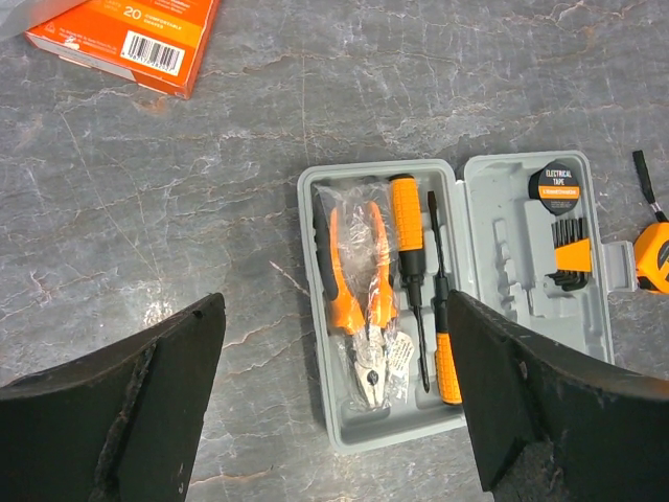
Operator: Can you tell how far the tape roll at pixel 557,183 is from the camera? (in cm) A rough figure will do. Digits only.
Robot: 34
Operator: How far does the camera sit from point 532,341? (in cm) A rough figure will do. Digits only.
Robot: 10
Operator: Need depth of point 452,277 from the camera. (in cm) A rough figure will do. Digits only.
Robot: 31
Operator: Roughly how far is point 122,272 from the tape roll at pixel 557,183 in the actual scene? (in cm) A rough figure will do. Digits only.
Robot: 34
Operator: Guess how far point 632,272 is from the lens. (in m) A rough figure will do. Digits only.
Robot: 0.33
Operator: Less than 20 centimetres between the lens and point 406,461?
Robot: No
